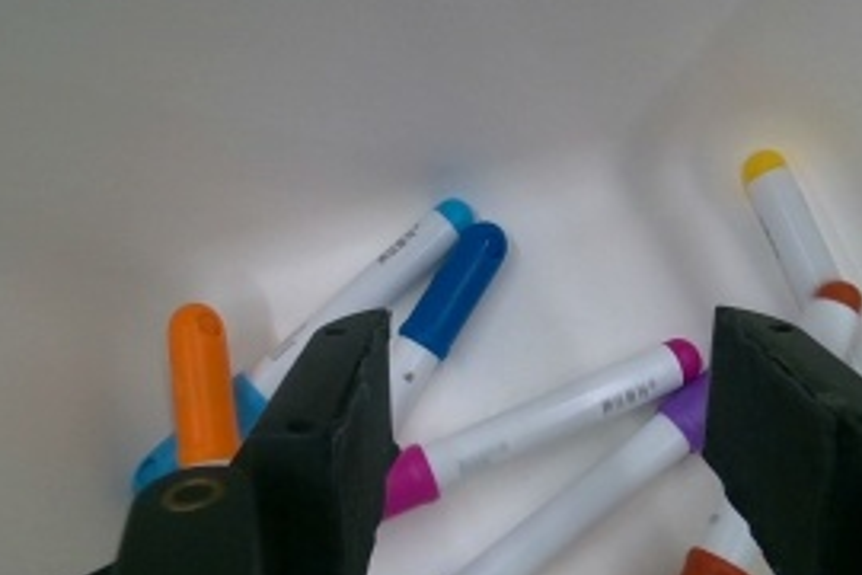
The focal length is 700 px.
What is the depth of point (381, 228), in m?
0.234
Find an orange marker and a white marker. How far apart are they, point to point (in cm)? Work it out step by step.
Orange marker: pixel (196, 337), depth ≈ 20.1 cm
White marker: pixel (432, 464), depth ≈ 21.1 cm
Difference in the image plane ≈ 7.9 cm
Depth difference = 21.1 - 20.1 = 1.0 cm
Distance = √(difference in the image plane² + depth difference²) = √(7.9² + 1.0²) = 8.0 cm
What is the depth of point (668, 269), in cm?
23.4
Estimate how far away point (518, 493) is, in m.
0.215
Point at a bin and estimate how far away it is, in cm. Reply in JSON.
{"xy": [145, 119], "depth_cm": 16.9}
